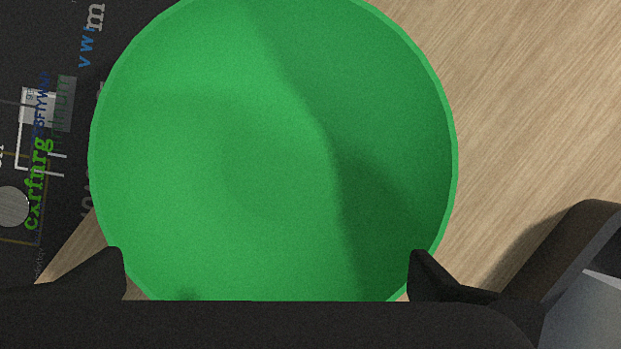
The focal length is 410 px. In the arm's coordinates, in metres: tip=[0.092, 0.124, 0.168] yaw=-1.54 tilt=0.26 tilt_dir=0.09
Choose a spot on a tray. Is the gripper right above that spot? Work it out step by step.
Tray: pixel (571, 252)
Spot straight below the gripper: (286, 212)
Gap right in the picture ≈ 0.157 m
Gap up in the picture ≈ -0.017 m
Picture right, in the arm's axes = (cos(yaw), sin(yaw)) = (cos(-1.54), sin(-1.54)) = (0.031, -1.000)
Picture up, in the arm's axes = (-sin(yaw), cos(yaw)) = (1.000, 0.031)
Move = gap right · picture right + gap up · picture up = 0.157 · (0.031, -1.000) + (-0.017) · (1.000, 0.031) = (-0.012, -0.158) m
New position = tip + move = (0.092, 0.124) + (-0.012, -0.158) = (0.080, -0.034) m
Distance to move = √((-0.012)² + (-0.158)²) = 0.158 m
Lined up (within 0.02 m)? 0.158 ≥ 0.02, so no
